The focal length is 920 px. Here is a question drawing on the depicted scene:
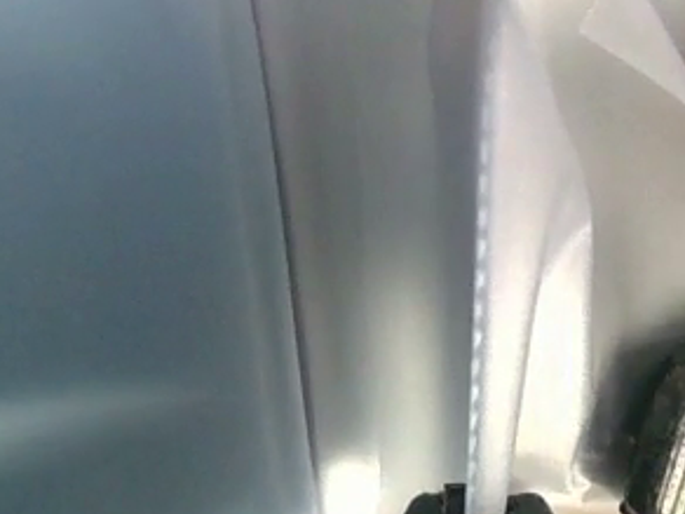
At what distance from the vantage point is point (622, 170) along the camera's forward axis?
0.082 m

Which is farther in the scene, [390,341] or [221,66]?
[390,341]

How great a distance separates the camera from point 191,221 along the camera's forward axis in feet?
0.301

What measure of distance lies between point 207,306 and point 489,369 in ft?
0.101

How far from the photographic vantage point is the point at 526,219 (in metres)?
0.078

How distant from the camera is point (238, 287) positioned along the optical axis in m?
0.099

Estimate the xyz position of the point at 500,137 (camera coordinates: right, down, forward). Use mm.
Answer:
(13, -10, 77)

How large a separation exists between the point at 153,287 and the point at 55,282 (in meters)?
0.011

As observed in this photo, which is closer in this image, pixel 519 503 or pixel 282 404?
pixel 519 503

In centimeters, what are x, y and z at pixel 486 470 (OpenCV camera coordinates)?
(1.3, 1.9, 8.2)

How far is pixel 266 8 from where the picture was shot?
95 millimetres

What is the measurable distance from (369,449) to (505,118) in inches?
2.46

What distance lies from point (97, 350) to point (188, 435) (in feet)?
0.058

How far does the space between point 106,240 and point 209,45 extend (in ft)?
0.068

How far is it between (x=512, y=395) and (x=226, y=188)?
1.39 inches

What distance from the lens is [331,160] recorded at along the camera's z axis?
10.3cm

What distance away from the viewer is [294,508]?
121 millimetres

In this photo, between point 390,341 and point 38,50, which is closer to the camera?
point 38,50

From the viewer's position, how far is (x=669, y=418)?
0.082 m

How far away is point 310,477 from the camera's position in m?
0.122

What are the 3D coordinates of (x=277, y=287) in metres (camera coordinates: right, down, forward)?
(-0.007, 0.003, 0.105)
